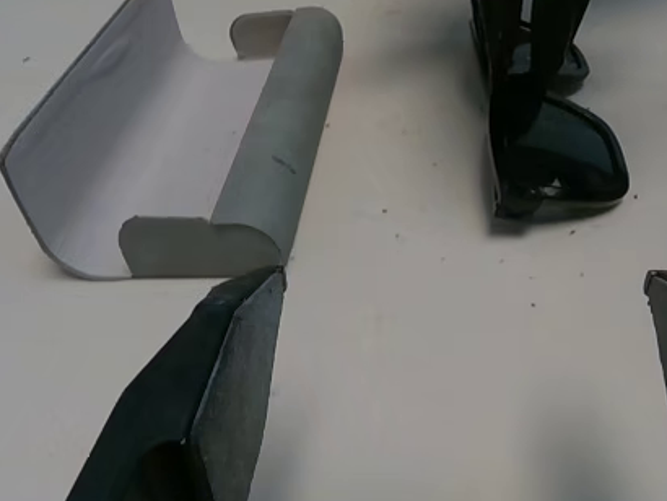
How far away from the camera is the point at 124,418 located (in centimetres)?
8.2

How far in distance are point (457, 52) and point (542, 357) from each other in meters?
0.180

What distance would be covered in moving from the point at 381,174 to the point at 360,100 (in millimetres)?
56

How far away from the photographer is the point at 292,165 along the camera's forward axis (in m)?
0.234

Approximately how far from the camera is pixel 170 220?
214 mm

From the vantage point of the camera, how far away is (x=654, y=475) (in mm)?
149

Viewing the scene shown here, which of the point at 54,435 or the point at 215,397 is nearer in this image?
the point at 215,397

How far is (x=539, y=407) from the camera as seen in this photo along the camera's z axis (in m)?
0.168

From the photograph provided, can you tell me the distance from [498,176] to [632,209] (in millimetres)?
48

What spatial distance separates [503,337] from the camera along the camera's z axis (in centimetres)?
18.6

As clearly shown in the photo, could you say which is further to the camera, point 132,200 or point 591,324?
point 132,200

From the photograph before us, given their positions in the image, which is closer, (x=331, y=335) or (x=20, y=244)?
(x=331, y=335)

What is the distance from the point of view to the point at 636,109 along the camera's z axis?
24.9cm

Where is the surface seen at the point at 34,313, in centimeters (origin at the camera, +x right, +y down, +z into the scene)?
(-10.2, 2.1, 23.1)

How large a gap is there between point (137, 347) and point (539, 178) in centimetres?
14.4

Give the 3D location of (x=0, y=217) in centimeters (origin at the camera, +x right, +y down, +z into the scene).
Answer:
(-13.5, -1.4, 27.4)

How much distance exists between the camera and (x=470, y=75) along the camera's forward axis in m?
0.288

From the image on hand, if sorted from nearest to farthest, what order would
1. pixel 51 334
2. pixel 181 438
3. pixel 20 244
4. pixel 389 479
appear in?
pixel 181 438 → pixel 389 479 → pixel 51 334 → pixel 20 244

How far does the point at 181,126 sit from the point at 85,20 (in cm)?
16.0

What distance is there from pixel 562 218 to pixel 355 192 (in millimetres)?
77

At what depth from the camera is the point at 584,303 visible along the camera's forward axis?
0.189m

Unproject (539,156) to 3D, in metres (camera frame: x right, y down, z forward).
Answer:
(0.073, -0.033, 0.220)

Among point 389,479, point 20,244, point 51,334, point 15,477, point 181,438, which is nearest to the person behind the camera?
point 181,438
